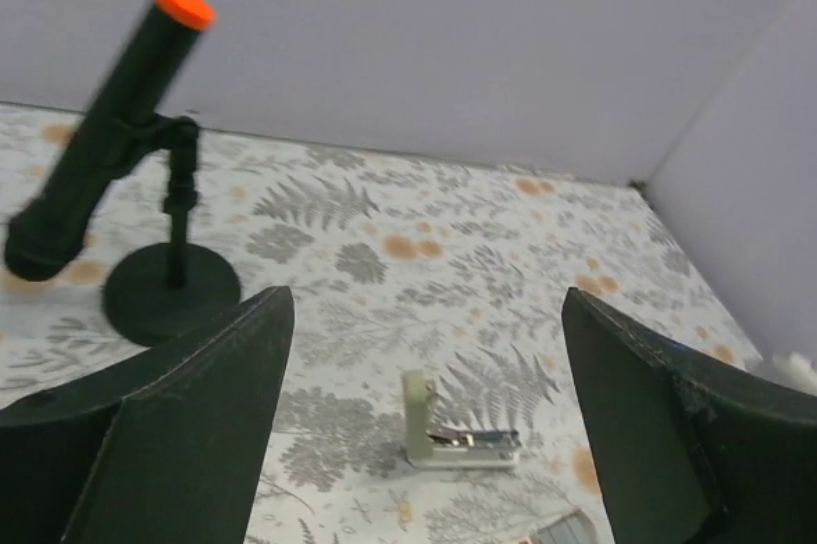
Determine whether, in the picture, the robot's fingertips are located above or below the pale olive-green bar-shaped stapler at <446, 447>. Above.
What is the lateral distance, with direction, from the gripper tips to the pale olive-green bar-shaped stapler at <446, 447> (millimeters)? Right: 12mm.
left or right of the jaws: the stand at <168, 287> Left.
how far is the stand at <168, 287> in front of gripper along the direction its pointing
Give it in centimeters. 18.5cm.
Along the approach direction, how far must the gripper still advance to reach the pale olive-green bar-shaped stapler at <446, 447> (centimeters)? 7.2cm.
